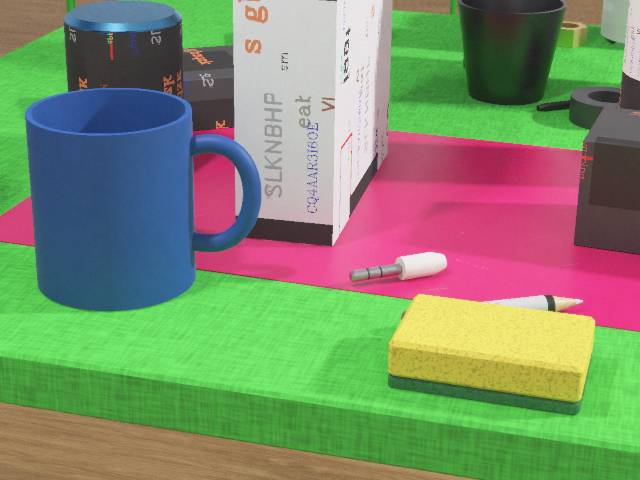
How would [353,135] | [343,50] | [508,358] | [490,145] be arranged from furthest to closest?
[490,145] → [353,135] → [343,50] → [508,358]

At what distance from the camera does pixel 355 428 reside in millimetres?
600

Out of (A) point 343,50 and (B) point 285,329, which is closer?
(B) point 285,329

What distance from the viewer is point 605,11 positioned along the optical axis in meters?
1.23

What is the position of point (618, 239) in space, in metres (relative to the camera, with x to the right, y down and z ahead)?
(0.172, 0.000, 0.761)

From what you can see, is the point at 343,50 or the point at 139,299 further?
the point at 343,50

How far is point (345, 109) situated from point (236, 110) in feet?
0.21

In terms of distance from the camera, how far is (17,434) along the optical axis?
6.492 ft

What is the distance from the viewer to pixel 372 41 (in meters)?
0.82

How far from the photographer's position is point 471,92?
105.8cm

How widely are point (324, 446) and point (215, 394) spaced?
2.21 inches

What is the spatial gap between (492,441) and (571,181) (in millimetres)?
332

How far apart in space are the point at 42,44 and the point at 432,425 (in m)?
0.73

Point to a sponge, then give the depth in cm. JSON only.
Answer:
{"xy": [492, 353], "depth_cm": 59.3}

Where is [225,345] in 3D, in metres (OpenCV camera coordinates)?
(-0.047, 0.052, 0.650)

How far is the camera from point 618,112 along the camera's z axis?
798 millimetres

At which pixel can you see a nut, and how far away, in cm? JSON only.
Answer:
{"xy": [572, 35], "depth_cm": 121.2}

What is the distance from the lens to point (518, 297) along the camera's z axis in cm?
70.5

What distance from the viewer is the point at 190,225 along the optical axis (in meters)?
0.70
